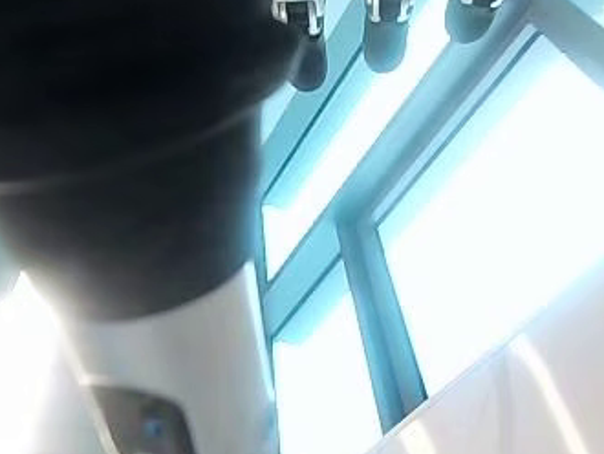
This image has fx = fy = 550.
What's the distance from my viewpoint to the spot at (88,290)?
0.051 m
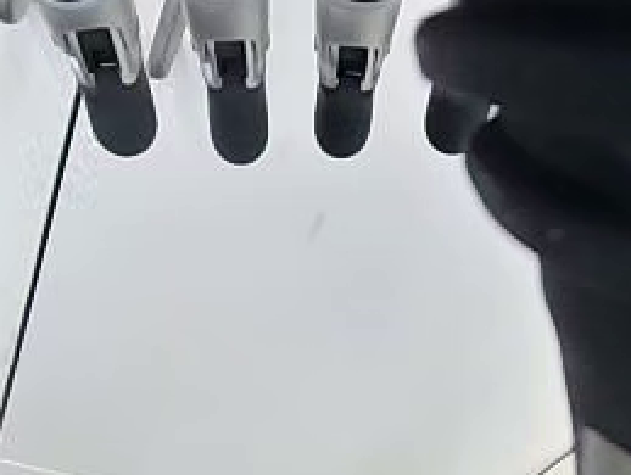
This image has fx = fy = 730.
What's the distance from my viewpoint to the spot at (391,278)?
0.453 m
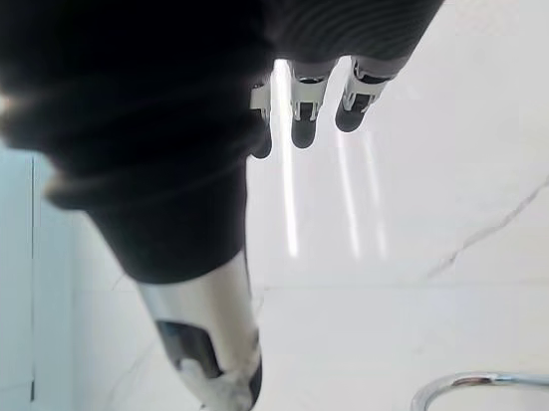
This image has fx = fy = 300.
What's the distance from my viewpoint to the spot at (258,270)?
0.793 m
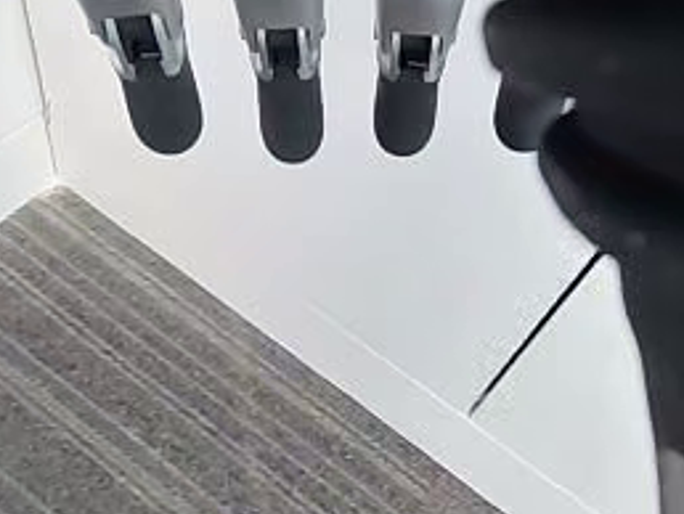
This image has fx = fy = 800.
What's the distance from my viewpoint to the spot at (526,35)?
0.072 m
